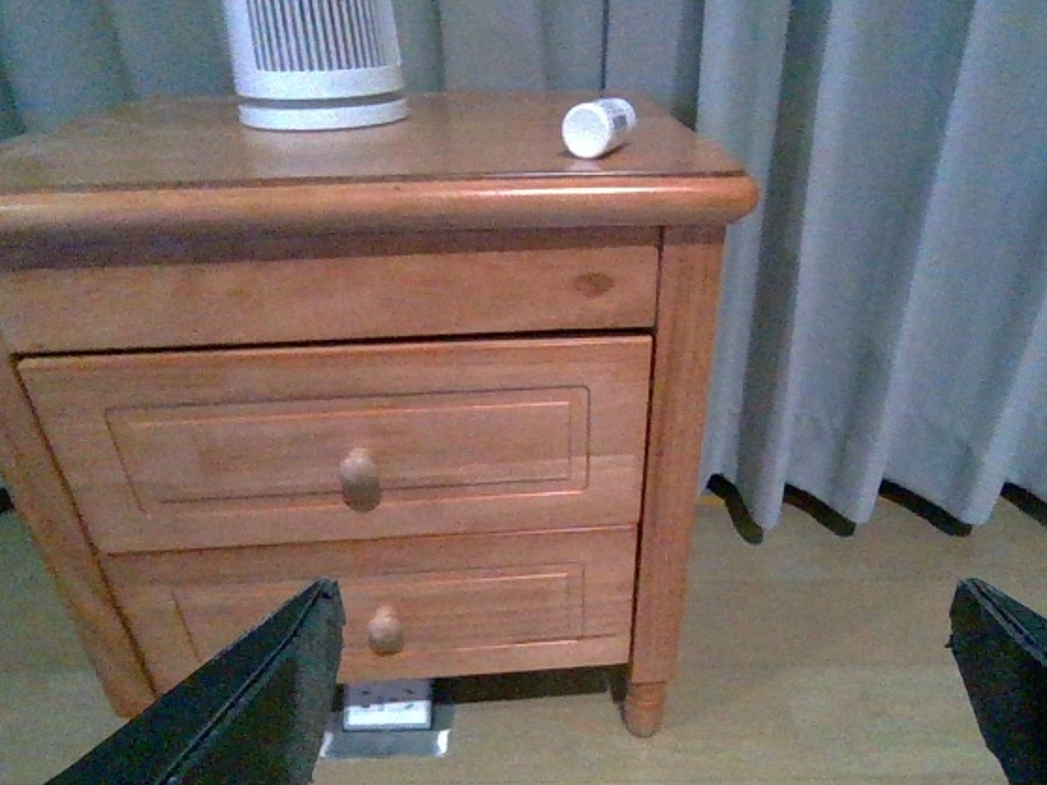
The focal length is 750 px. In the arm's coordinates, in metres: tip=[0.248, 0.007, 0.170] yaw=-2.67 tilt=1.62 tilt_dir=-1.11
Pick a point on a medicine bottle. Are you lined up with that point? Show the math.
Medicine bottle: pixel (598, 128)
Spot straight below the gripper: below the image
Offset right in the image ≈ 0.003 m
Offset up in the image ≈ 0.383 m
Image right, in the arm's axes = (cos(yaw), sin(yaw)) = (cos(-2.67), sin(-2.67)) = (-0.891, -0.454)
Image up, in the arm's axes = (-sin(yaw), cos(yaw)) = (0.454, -0.891)
Move = offset right × image right + offset up × image up = 0.003 × (-0.891, -0.454) + 0.383 × (0.454, -0.891) = (0.171, -0.343) m
New position = tip + move = (0.248, 0.007) + (0.171, -0.343) = (0.419, -0.336) m
Distance to move = √(0.171² + (-0.343)²) = 0.383 m
Lined up (within 0.02 m)? 0.383 ≥ 0.02, so no
